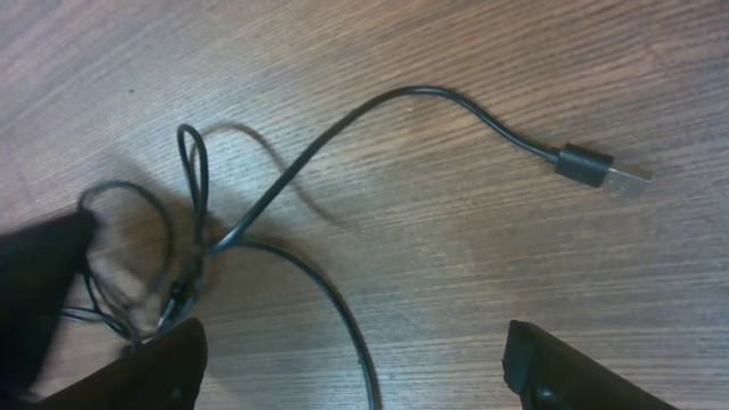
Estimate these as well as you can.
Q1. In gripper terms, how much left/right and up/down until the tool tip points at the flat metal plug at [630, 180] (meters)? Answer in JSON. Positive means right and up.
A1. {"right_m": 0.100, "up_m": 0.023}

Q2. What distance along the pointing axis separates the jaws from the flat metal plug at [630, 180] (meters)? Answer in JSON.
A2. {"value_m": 0.056}

